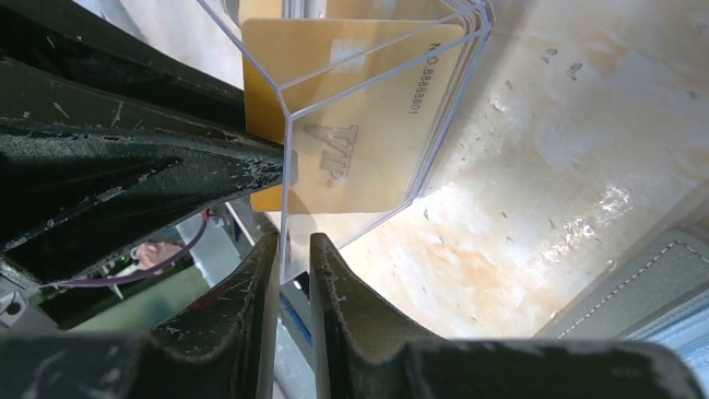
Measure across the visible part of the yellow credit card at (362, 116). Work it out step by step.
Physical size ≈ 5.7 cm
Opposite edges: (246, 115), (435, 117)
Size in pixels = √((435 − 246)² + (117 − 115)²) = 189 px
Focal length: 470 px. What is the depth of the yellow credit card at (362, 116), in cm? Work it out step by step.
Depth = focal length × physical size ÷ size in pixels = 470 × 5.7 ÷ 189 = 14.2 cm
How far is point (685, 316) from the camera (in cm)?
9.8
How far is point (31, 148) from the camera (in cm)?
10.8
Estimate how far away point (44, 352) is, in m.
0.032
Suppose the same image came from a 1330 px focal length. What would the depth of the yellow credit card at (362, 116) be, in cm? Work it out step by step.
Depth = focal length × physical size ÷ size in pixels = 1330 × 5.7 ÷ 189 = 40.1 cm
